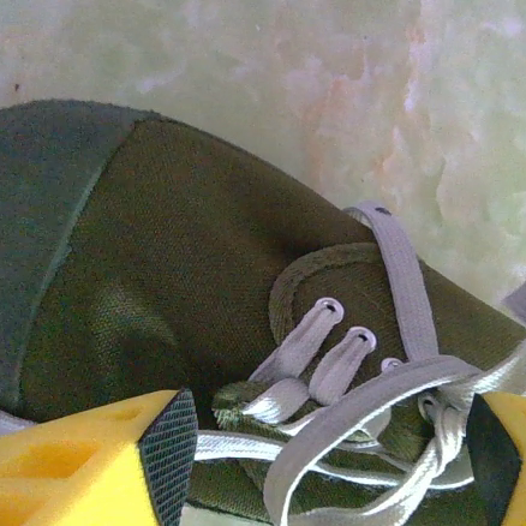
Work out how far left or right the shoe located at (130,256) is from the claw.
Left: 5.4 centimeters.
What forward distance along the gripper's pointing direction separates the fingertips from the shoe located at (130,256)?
Roughly 3.7 centimeters.
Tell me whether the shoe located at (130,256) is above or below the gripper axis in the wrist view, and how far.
Up: 0.7 centimeters.
